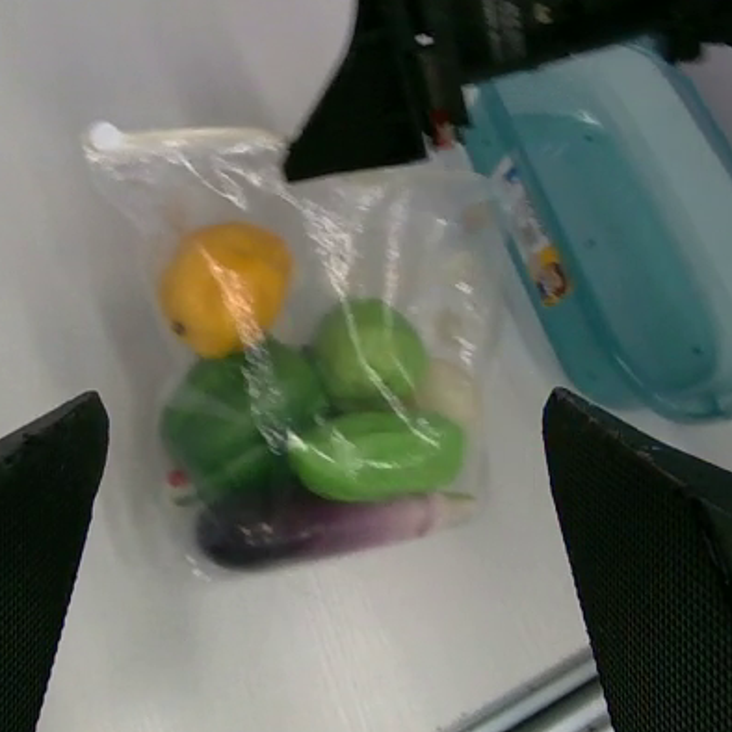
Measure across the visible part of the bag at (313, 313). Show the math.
True size ≈ 23.2 cm
Edges: (281, 142), (359, 549)
Apparent size = √((359 - 281)² + (549 - 142)²) = 414 px
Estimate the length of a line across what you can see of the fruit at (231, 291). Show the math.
True size ≈ 6.1 cm
Edges: (173, 258), (276, 317)
Apparent size = √((276 - 173)² + (317 - 258)²) = 119 px
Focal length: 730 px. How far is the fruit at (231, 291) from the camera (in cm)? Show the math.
Distance = focal length · true size / apparent size = 730 · 6.1 / 119 = 37.4 cm
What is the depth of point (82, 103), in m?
0.530
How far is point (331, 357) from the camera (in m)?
0.425
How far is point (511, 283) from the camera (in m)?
0.601
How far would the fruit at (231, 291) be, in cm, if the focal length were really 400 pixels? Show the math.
Distance = focal length · true size / apparent size = 400 · 6.1 / 119 = 20.5 cm
